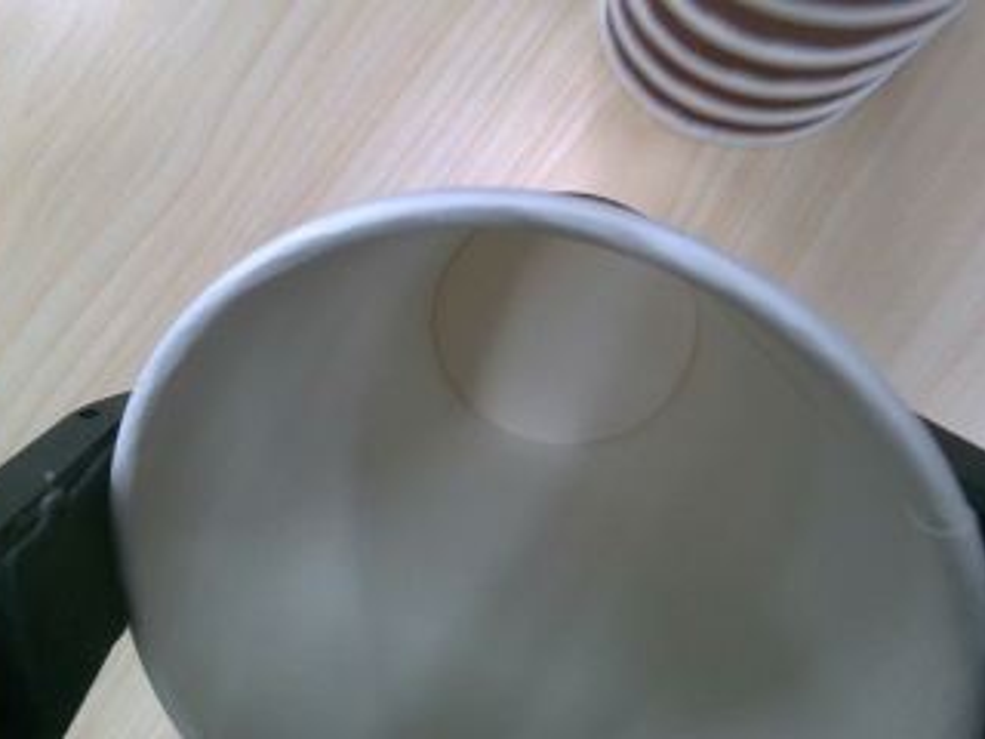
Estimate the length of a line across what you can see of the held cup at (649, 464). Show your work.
Physical size ~ 7.6 cm
Edge pixels: (115, 464), (946, 464)
Size in pixels = 946 - 115 = 831 px
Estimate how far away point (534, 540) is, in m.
0.123
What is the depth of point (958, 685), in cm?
5.8
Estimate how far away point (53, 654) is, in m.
0.063
